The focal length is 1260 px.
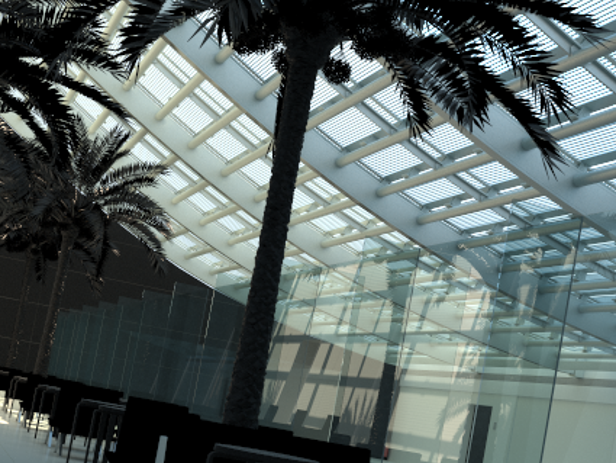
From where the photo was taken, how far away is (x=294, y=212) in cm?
2975

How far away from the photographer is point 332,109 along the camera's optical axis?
21.3 meters

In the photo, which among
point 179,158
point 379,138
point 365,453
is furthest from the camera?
point 179,158

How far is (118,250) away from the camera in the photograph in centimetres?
4114

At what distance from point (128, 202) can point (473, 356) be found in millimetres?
21423

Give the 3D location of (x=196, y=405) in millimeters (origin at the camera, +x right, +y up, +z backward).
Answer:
(-1412, -2212, -15958)

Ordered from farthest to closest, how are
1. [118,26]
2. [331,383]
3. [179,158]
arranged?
[179,158], [118,26], [331,383]

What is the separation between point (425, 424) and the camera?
991 cm

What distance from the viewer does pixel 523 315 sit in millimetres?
8012

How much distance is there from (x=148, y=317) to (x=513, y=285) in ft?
46.6

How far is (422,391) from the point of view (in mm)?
10126

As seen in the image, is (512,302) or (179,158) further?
(179,158)

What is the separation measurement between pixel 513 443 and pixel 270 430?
14.8 ft

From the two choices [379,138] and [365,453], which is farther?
[379,138]

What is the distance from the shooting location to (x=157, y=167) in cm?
2950

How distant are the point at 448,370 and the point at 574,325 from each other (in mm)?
1923

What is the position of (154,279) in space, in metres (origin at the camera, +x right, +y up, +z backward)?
(-4.98, -1.59, -41.39)

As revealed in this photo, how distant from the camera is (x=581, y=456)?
749cm

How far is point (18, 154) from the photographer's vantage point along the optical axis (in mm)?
21387

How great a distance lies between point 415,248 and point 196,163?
61.1 feet

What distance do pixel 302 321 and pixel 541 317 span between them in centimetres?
568

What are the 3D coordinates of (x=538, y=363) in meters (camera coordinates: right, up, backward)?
(1.48, -0.85, -8.02)
